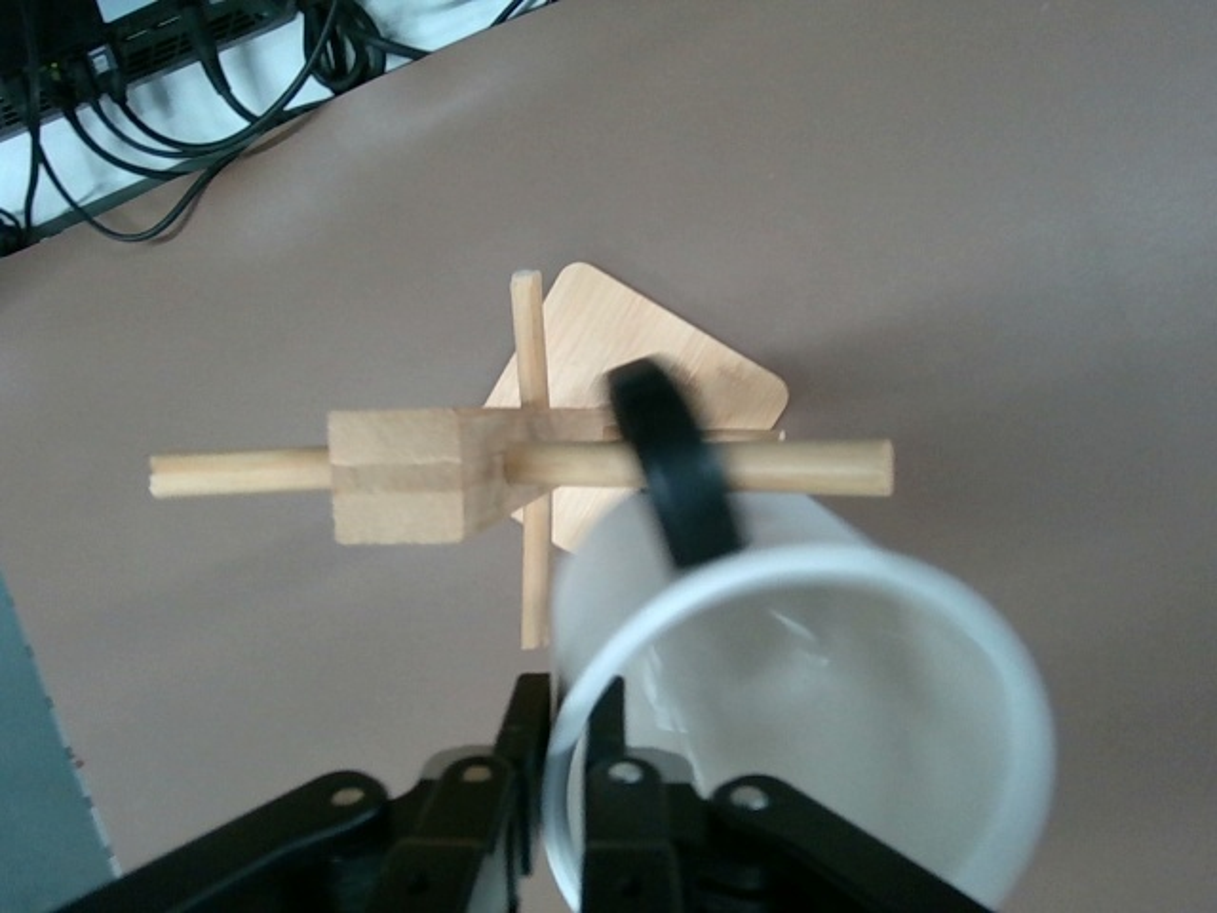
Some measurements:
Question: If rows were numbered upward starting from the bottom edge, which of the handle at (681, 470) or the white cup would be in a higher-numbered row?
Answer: the handle

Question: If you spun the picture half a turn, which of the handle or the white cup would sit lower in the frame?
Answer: the handle

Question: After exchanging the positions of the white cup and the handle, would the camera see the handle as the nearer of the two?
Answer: no

